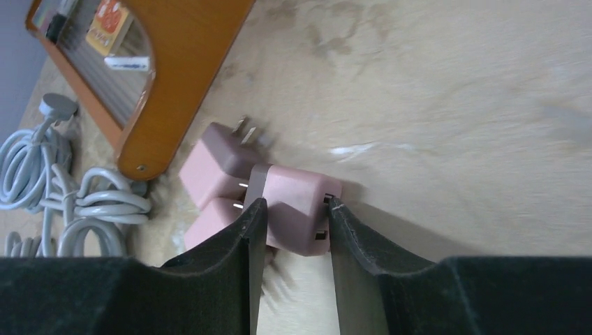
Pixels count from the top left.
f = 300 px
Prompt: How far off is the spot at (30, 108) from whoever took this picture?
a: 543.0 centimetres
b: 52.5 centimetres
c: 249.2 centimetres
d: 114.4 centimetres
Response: b

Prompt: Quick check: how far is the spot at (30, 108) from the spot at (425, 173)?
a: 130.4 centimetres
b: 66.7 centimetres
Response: b

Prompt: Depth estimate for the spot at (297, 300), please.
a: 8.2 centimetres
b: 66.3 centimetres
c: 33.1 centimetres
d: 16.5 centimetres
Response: d

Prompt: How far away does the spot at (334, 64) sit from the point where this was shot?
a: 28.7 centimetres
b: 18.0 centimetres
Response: b

